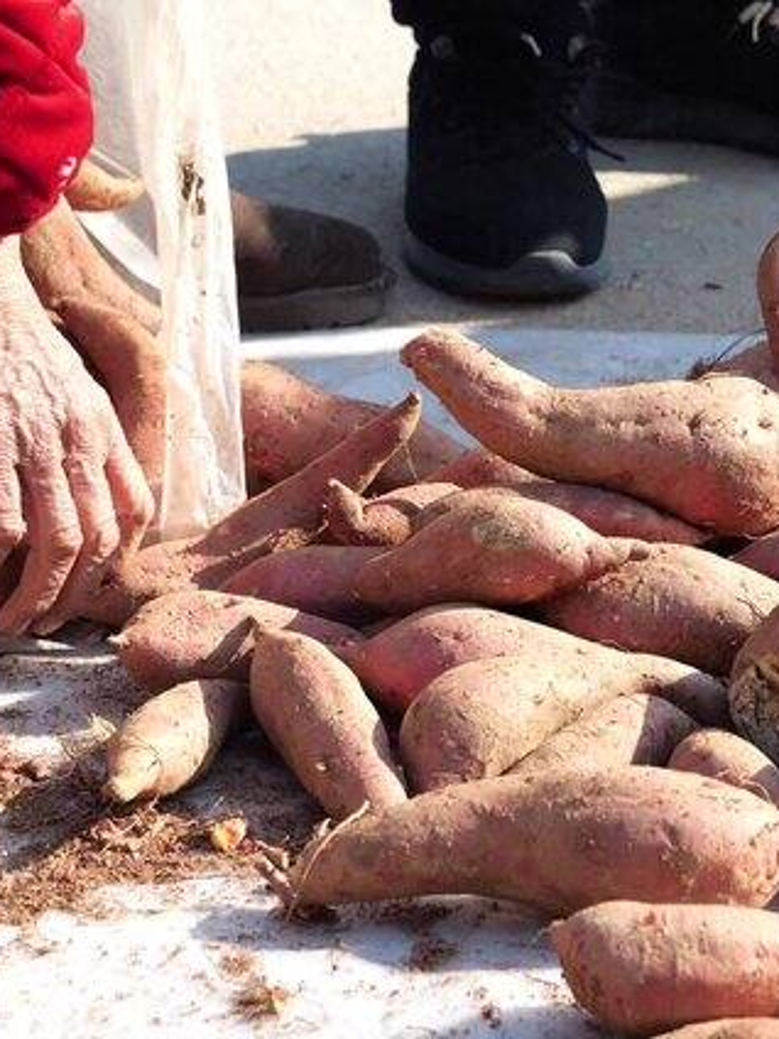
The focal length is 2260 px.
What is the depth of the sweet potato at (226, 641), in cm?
201.4
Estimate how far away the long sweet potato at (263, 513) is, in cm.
223.8
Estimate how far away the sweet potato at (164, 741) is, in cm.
187.2
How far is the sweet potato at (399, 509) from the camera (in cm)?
216.0
